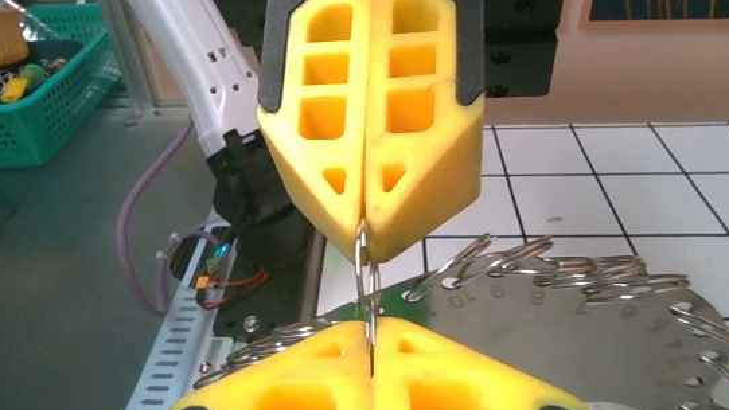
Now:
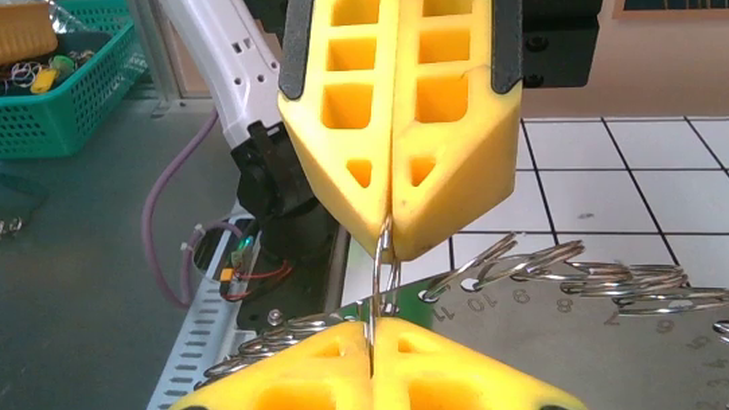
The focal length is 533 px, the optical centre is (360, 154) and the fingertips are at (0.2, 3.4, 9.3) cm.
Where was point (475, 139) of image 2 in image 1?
[441, 147]
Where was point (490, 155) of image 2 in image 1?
[455, 162]
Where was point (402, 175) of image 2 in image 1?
[375, 182]
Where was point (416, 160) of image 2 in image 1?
[387, 168]
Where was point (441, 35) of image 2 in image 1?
[410, 51]
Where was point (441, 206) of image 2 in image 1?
[412, 210]
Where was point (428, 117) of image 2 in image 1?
[398, 128]
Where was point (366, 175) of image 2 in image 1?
[341, 182]
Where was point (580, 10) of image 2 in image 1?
[540, 24]
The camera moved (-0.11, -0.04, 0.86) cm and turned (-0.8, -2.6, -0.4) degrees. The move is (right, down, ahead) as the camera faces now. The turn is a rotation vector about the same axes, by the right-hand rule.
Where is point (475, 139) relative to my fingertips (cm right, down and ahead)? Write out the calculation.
Match in image 1: (441, 147)
Lens distortion: small
Without the rotation = (441, 147) rotated by (0.8, 2.6, 0.4) degrees = (466, 140)
Shift in x = 466 − 475 = -9 px, too small to triangulate
Estimated depth ≈ 10.3 cm
Right of the camera = (x − centre x) × depth / focal length = (475 − 360) × 10.3 / 533 = 2.2 cm
Down from the camera = (y − centre y) × depth / focal length = (139 − 154) × 10.3 / 533 = -0.3 cm
From the fingertips = (right, down, depth) − fingertips = (2.2, -0.3, 10.3) − (0.2, 3.4, 9.3) = (2.0, -3.7, 1.0) cm
Between the fingers? no
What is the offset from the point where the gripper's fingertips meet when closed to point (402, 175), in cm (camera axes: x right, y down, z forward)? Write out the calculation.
Match in image 1: (375, 182)
Lens distortion: small
Without the rotation = (375, 182) rotated by (0.8, 2.6, 0.4) degrees = (399, 175)
Shift in x = 399 − 402 = -3 px, too small to triangulate
Estimated depth ≈ 10.3 cm
Right of the camera = (x − centre x) × depth / focal length = (402 − 360) × 10.3 / 533 = 0.8 cm
Down from the camera = (y − centre y) × depth / focal length = (175 − 154) × 10.3 / 533 = 0.4 cm
From the fingertips = (right, down, depth) − fingertips = (0.8, 0.4, 10.3) − (0.2, 3.4, 9.3) = (0.6, -3.0, 1.0) cm
Between the fingers? no
